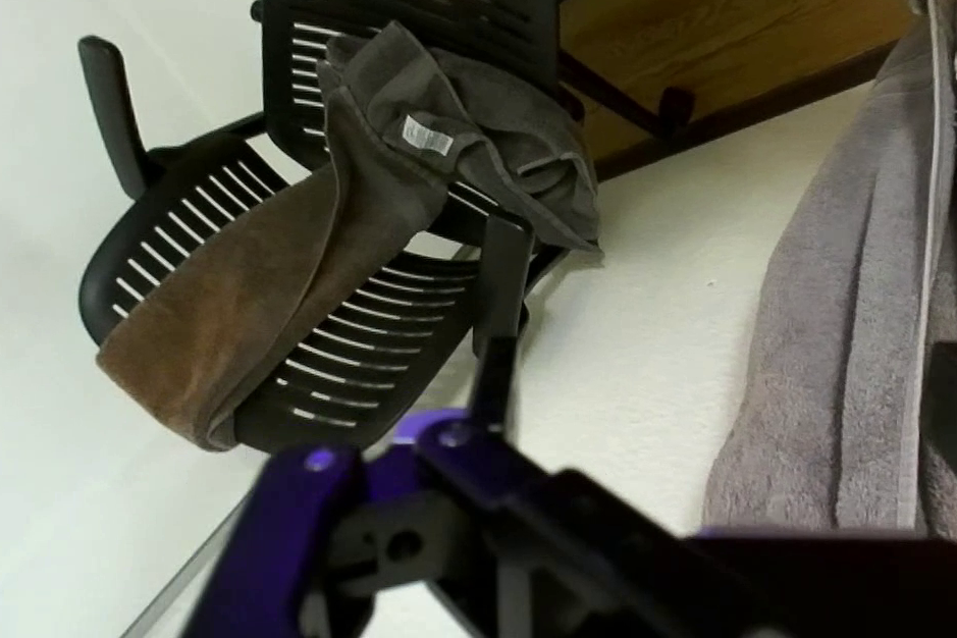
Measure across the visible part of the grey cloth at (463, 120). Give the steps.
Real size ≈ 42.8 cm
Opposite edges: (329, 43), (595, 197)
Size in pixels = √((595 - 329)² + (197 - 43)²) = 307 px
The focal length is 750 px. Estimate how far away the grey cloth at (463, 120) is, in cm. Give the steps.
Depth = focal length × real size / size in pixels = 750 × 42.8 / 307 = 104.6 cm
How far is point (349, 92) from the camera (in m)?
1.03
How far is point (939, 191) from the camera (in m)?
0.47
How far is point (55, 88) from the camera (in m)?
1.10
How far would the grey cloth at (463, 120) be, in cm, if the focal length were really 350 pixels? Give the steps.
Depth = focal length × real size / size in pixels = 350 × 42.8 / 307 = 48.8 cm
